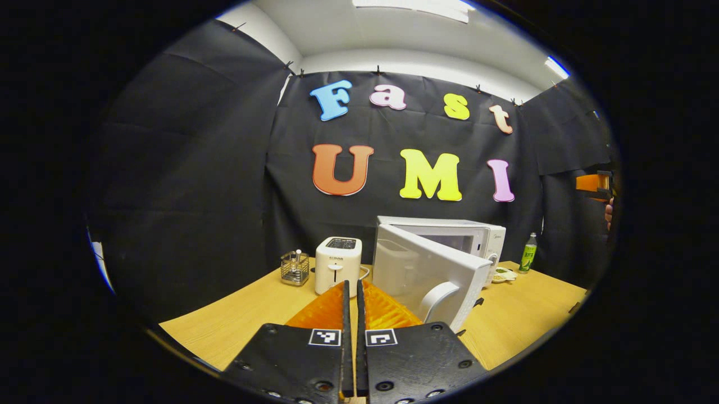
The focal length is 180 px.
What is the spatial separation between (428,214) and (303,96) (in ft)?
3.483

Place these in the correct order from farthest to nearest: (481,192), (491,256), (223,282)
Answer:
(481,192)
(223,282)
(491,256)

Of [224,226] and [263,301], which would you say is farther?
[224,226]

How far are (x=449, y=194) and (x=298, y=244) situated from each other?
0.829m

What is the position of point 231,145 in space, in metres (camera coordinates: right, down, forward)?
(-0.544, -0.289, 0.601)

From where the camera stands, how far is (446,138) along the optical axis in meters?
0.866

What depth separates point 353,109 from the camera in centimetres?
89.7

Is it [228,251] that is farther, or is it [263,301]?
[228,251]

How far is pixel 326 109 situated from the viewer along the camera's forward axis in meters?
0.893

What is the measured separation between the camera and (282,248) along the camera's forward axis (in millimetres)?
838

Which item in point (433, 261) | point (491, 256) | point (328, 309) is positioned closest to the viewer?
point (328, 309)

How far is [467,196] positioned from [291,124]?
1053mm

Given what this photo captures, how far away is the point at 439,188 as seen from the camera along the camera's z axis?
2.789ft

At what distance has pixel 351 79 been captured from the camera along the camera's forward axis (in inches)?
35.31

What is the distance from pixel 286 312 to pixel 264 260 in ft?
1.879

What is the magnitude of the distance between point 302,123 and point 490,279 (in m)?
1.178

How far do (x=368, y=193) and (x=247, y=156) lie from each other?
616 millimetres

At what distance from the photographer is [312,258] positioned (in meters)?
0.737

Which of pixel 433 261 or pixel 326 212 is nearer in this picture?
pixel 433 261

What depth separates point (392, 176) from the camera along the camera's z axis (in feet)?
2.844

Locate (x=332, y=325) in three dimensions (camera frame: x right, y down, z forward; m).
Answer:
(-0.013, 0.074, 0.076)

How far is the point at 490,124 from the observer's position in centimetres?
80.7

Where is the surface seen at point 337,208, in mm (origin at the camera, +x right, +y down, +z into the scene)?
(-92, 23, 855)
